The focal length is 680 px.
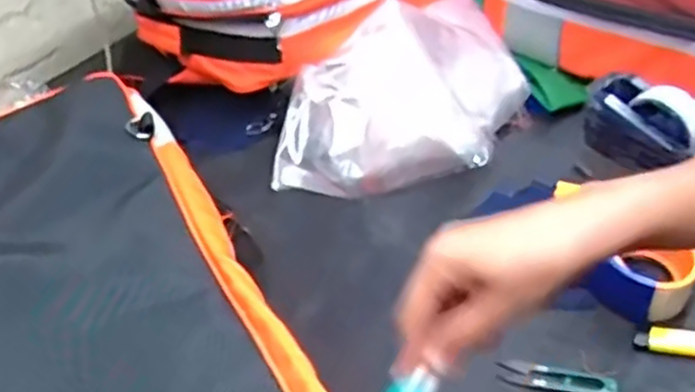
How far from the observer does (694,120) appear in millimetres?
669

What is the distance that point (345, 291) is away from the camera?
69.9 centimetres

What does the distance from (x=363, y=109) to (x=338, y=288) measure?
0.25 meters

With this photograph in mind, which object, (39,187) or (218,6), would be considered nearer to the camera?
(39,187)

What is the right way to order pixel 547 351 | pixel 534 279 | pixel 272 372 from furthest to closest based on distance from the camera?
pixel 547 351 > pixel 272 372 > pixel 534 279

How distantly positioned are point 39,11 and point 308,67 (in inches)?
21.74

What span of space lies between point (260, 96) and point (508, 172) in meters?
0.39

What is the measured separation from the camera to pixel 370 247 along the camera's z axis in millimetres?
732

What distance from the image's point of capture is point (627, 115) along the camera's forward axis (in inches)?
27.01

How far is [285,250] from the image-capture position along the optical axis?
762 millimetres

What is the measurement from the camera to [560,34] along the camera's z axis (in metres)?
0.84

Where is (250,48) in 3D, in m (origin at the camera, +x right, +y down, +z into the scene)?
(-0.129, -0.197, 0.906)

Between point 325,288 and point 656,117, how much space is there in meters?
0.38

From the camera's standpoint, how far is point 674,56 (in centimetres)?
79.0

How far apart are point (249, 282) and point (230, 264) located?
22mm

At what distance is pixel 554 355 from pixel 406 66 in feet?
1.20

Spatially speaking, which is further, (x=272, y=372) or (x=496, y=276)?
(x=272, y=372)

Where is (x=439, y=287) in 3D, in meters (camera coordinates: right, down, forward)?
(0.048, 0.048, 0.356)

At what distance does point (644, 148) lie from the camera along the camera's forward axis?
689 mm

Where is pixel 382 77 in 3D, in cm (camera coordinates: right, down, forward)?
(4.3, -14.8, 84.1)

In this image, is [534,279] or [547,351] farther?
[547,351]

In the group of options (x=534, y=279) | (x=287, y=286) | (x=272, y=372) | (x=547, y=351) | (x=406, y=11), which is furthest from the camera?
(x=406, y=11)

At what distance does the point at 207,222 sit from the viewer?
20.46 inches
